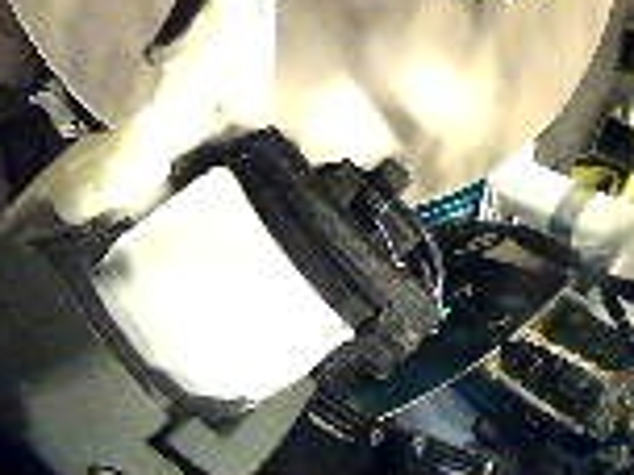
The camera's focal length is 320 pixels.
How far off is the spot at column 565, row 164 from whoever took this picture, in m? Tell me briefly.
Somewhere near 2.147 meters.

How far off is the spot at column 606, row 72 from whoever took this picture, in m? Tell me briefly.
Somewhere near 1.735 meters.

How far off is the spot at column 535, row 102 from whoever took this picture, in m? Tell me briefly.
Somewhere near 0.344 meters.

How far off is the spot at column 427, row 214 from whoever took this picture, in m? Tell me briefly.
Somewhere near 0.480 meters.

